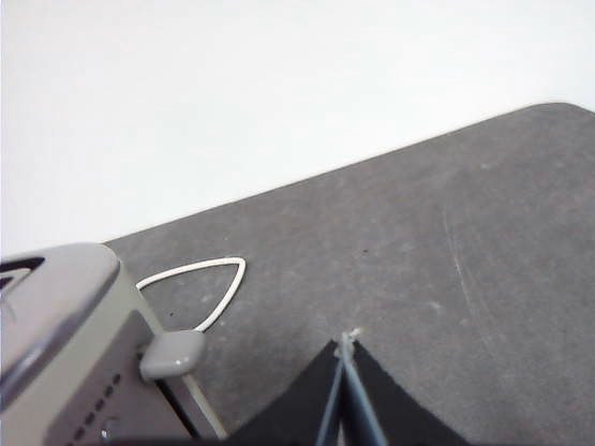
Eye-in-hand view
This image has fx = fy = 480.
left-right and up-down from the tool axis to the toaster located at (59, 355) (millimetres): 119 to the left; 37 down
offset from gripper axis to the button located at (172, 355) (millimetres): 87 to the left; 59 down
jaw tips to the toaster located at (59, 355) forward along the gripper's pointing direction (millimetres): 55
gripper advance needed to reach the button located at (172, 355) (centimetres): 8.8
